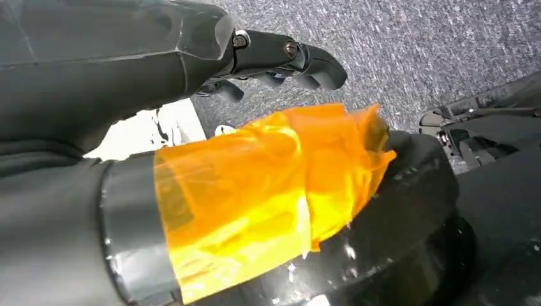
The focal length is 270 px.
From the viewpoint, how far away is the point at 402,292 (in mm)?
66

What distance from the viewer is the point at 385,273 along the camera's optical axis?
64 millimetres

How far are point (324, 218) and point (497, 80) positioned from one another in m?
0.449

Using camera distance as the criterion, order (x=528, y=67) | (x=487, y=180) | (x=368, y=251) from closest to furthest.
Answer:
(x=368, y=251), (x=487, y=180), (x=528, y=67)

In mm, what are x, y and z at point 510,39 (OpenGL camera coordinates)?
(310, 151, -356)

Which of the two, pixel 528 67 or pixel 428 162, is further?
pixel 528 67

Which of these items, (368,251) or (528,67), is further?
(528,67)

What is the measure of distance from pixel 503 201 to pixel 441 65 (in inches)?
14.67

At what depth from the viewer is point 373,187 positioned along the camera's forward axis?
61 millimetres

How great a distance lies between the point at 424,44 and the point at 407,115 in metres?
0.110

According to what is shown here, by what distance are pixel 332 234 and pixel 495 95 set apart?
1.446 ft

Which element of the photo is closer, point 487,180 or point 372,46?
point 487,180

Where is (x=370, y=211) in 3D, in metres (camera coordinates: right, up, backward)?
(0.021, -0.013, -0.060)

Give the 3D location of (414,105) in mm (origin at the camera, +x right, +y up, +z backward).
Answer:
(224, 79, -439)

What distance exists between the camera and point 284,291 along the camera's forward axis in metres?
0.062

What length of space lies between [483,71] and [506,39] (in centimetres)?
4.4

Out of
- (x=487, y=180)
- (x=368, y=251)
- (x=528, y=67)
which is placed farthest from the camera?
(x=528, y=67)

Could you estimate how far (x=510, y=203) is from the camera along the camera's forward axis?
9.8 centimetres

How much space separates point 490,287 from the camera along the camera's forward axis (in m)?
0.066

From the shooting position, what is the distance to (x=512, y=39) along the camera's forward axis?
1.166 ft

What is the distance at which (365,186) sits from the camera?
0.062 metres

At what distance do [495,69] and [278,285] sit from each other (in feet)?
1.505

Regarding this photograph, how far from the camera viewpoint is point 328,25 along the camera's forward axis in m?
0.471
